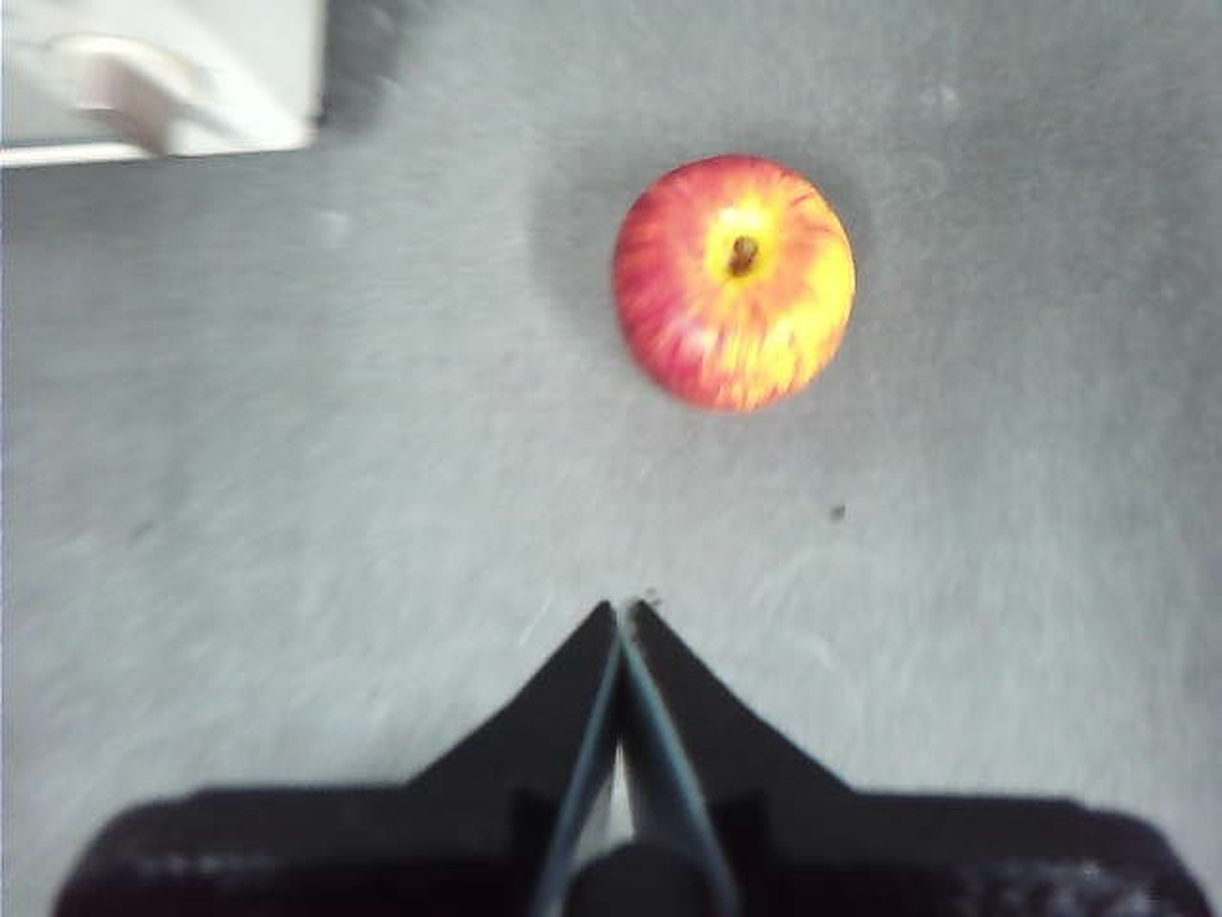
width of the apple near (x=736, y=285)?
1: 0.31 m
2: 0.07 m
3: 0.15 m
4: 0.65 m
2
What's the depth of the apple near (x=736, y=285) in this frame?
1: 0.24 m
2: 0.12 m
1
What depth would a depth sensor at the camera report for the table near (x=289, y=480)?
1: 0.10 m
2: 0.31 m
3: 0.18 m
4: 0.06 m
2
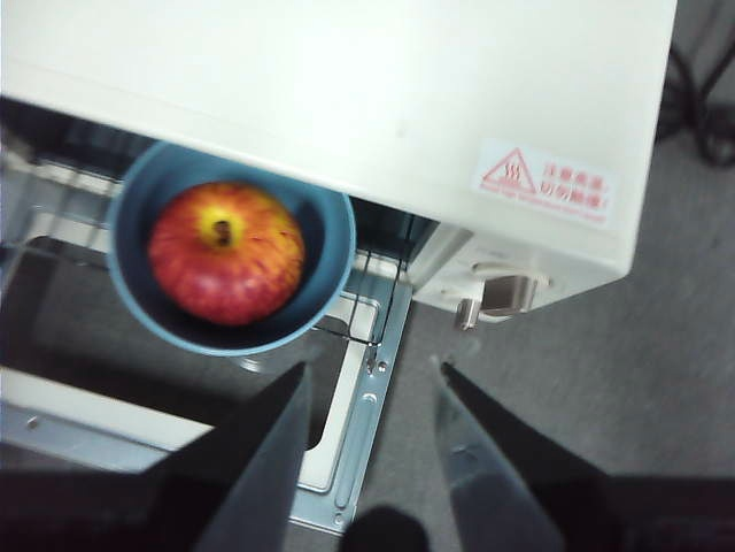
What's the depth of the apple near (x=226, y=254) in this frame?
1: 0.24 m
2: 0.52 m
1
